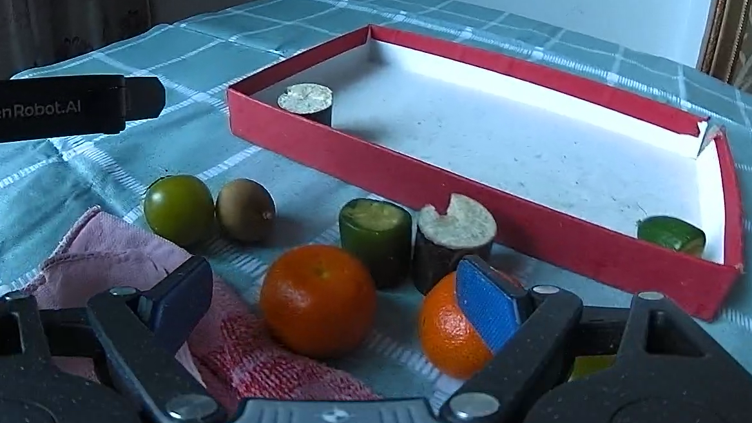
Which side should I shove the green round fruit near x=180, y=209 from, right or left, so it slides out of the frame across the closer side edge? Answer in JSON. Answer: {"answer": "right"}
Which side of the frame, left or right, holds the red box near x=535, y=229? Answer in JSON. Answer: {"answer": "right"}
Would the red box near x=535, y=229 sit on the right once the photo is rotated through 180 degrees? Answer in JSON. Answer: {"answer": "no"}
